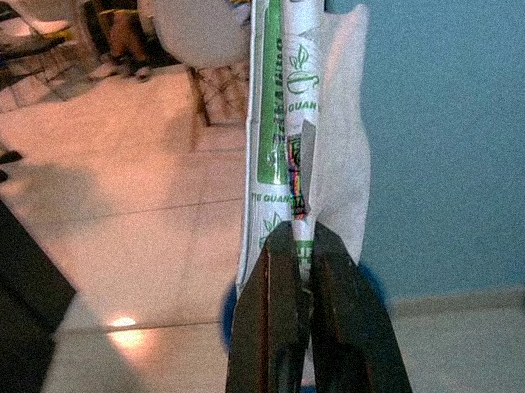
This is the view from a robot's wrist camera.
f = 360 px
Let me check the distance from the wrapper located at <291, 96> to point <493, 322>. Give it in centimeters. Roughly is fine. 96 centimetres
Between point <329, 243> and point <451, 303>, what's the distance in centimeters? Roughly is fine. 92 centimetres
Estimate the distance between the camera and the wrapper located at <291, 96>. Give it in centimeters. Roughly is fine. 11 centimetres
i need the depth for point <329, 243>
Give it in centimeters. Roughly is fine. 9 centimetres
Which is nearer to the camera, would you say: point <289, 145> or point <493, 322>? point <289, 145>
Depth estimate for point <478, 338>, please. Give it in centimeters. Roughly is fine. 83 centimetres
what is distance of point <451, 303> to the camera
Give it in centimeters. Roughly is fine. 86 centimetres
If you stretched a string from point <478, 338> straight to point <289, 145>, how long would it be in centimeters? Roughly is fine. 93 centimetres
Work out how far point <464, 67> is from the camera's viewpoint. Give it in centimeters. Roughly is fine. 49 centimetres
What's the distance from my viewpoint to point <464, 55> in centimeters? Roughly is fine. 48 centimetres
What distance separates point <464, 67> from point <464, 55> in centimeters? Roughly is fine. 2 centimetres
